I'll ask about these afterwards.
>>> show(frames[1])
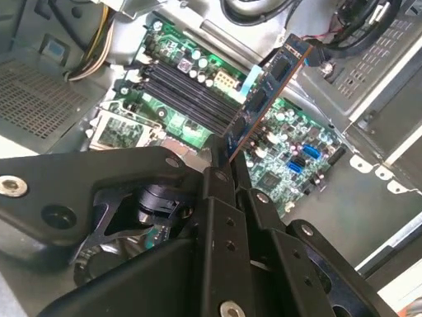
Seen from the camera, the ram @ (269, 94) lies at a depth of 5.4in.
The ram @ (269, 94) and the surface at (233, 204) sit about 2.1in from each other.
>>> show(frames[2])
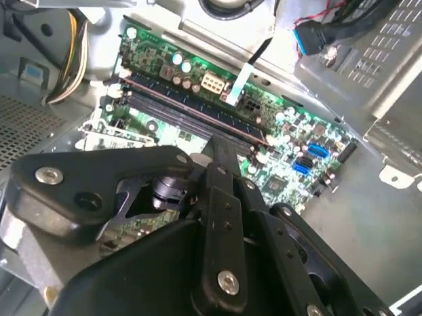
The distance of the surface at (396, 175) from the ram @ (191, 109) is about 6.0in.
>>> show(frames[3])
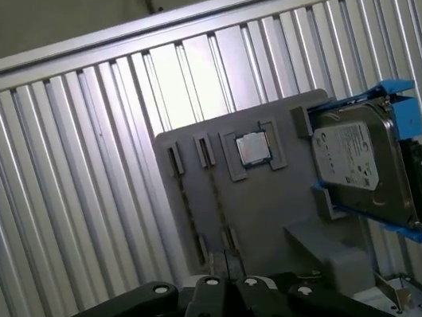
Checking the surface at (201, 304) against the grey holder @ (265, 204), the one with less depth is the surface at (201, 304).
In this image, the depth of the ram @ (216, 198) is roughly 14.2in.
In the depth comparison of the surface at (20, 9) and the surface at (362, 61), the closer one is the surface at (362, 61).
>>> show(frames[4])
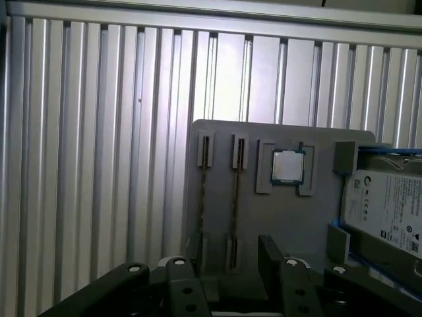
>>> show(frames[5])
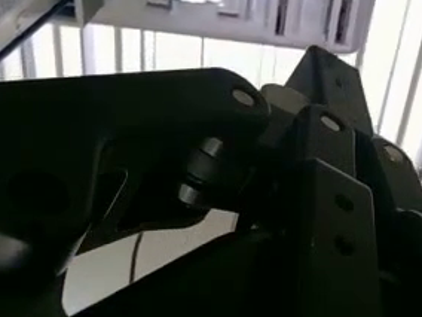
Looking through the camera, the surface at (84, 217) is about 3.0in away.
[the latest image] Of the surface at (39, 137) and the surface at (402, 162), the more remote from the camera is the surface at (402, 162).
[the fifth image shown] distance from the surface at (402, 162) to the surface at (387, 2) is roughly 10.2in
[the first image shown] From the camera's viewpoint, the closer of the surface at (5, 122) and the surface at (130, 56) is the surface at (5, 122).
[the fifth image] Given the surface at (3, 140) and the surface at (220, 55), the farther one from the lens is the surface at (220, 55).
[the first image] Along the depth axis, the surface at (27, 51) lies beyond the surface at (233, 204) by 8.1in.
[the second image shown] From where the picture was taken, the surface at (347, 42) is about 6.8in away.
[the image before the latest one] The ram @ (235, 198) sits 11.1in from the camera.
